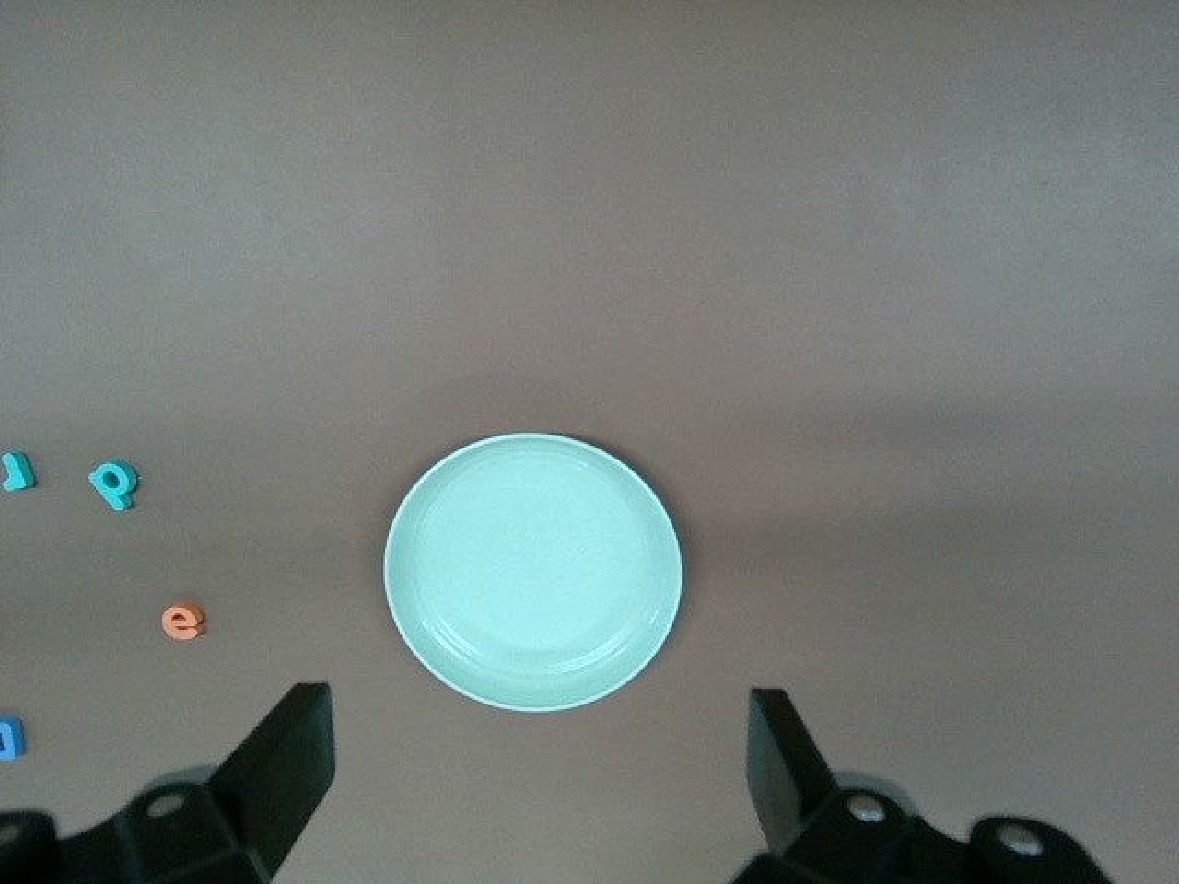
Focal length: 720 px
Estimate depth: the pale mint-green plate at <535, 571>.
(1) 869 mm (2) 494 mm (3) 281 mm (4) 1528 mm
(2) 494 mm
In the real world, how wide is the pale mint-green plate at <535, 571>?
(1) 91 mm (2) 198 mm
(2) 198 mm
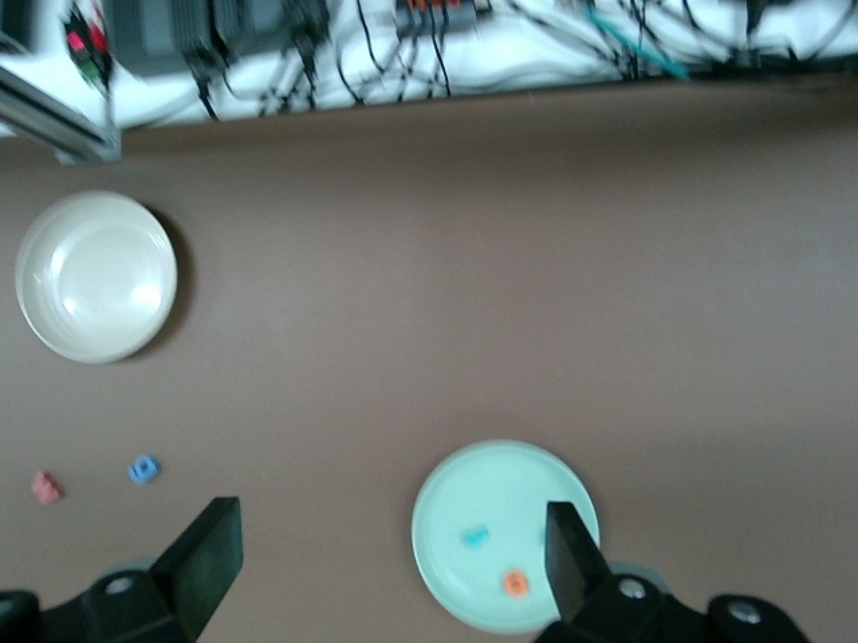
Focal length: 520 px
Estimate depth: the white plate at <97, 260>.
(1) 627 mm (2) 1164 mm (3) 337 mm (4) 2163 mm
(1) 627 mm
In the real world, how wide is the white plate at <97, 260>?
(1) 613 mm (2) 195 mm (3) 110 mm (4) 346 mm
(2) 195 mm
